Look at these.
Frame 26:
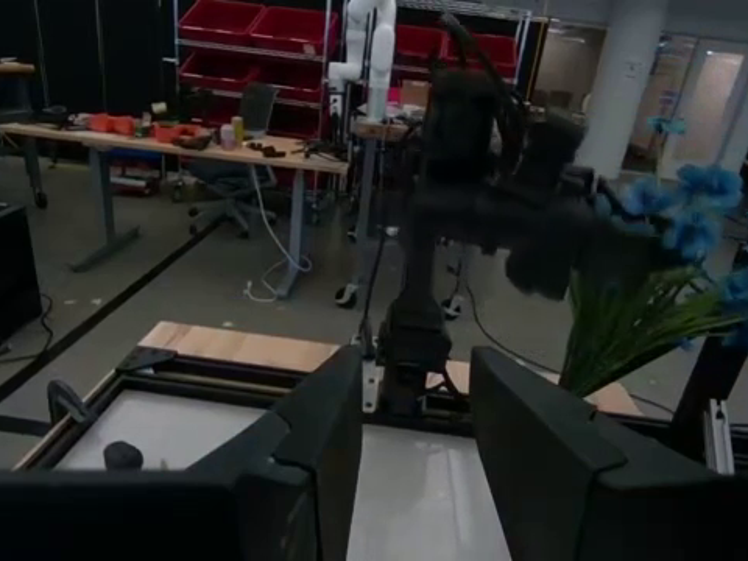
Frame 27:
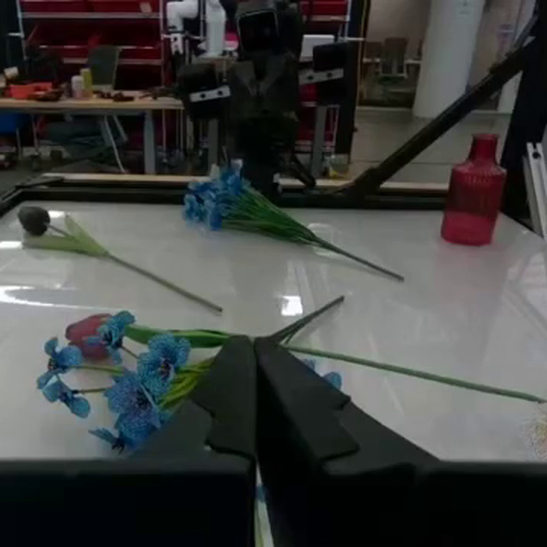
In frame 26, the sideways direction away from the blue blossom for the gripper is left.
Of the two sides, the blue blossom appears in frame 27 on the left.
